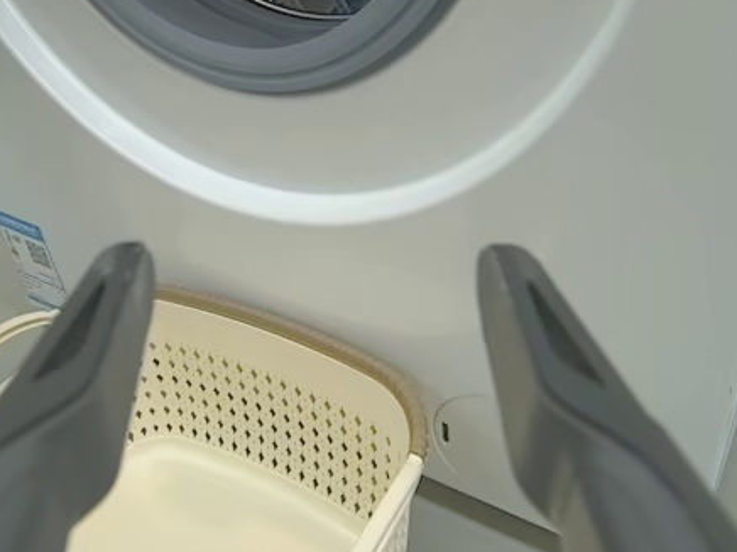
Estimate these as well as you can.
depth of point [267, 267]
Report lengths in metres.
Roughly 0.506 metres from the viewpoint.
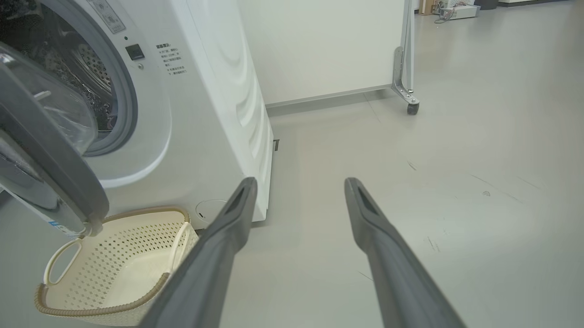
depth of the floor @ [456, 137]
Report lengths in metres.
Roughly 0.717 metres from the viewpoint.
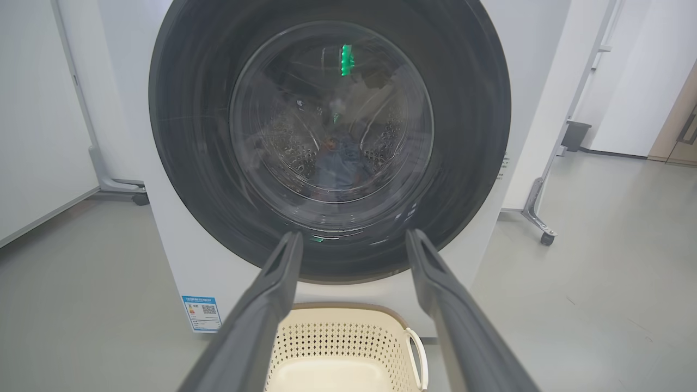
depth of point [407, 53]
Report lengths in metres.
Roughly 0.329 metres from the viewpoint.
